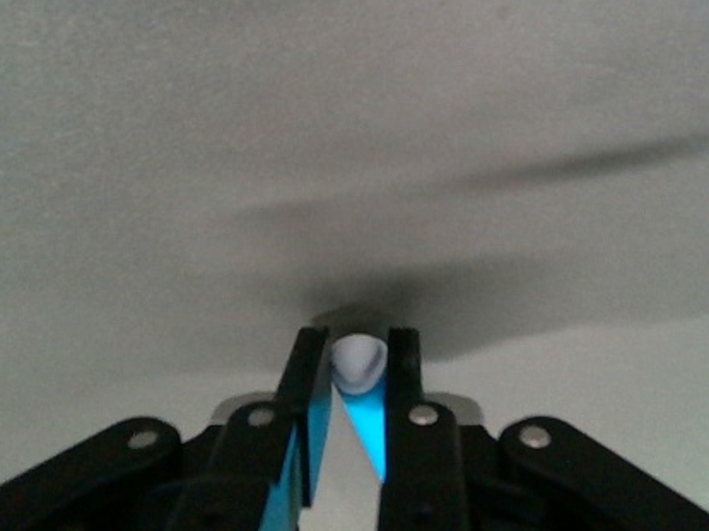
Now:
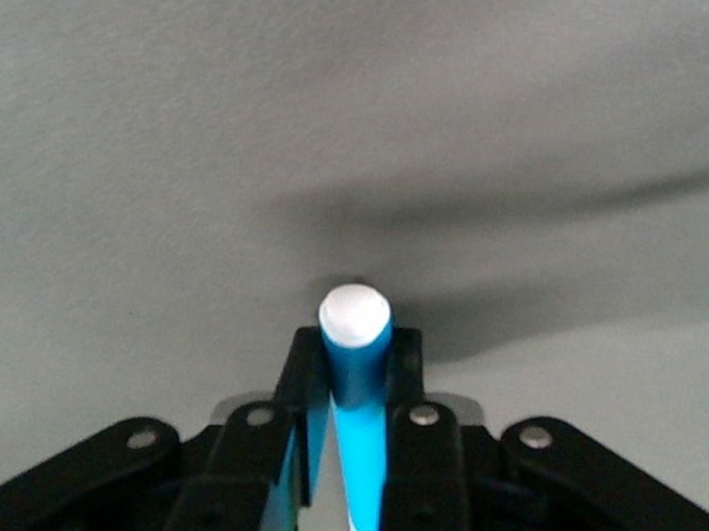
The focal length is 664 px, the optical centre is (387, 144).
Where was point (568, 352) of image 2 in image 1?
[528, 404]
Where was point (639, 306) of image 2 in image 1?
[597, 370]
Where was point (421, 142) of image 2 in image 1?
[430, 233]
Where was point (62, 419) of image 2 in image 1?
[33, 447]
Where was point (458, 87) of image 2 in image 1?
[472, 192]
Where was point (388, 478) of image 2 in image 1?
on the gripper
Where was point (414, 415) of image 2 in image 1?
on the gripper
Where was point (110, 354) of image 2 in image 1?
[95, 393]
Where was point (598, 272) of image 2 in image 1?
[567, 342]
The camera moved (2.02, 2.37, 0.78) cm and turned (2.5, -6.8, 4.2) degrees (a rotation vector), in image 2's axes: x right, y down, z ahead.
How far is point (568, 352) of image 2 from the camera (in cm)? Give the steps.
Match in image 1: (528, 404)
Lens distortion: small
Corrected for the turn = (528, 404) rotated by (-2.5, 6.8, -4.2) degrees = (637, 433)
Parallax in y = 433 − 352 = 81 px
Pixels from centre = 433 − 144 = 289 px
Depth = (focal length × move down − pixels from centre × move ahead) ÷ parallax = (664 × 2.37 − 289 × 0.78) ÷ 81 = (1573.68 − 225.42) ÷ 81 = 1348.26 ÷ 81 = 16.6 cm
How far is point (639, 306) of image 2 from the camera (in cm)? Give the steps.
Match in image 1: (597, 370)
Lens distortion: small
Corrected for the turn = (597, 370) rotated by (-2.5, 6.8, -4.2) degrees = (710, 395)
Parallax in y = 395 − 306 = 89 px
Pixels from centre = 395 − 144 = 251 px
Depth = (focal length × move down − pixels from centre × move ahead) ÷ parallax = (664 × 2.37 − 251 × 0.78) ÷ 89 = (1573.68 − 195.78) ÷ 89 = 1377.9 ÷ 89 = 15.5 cm
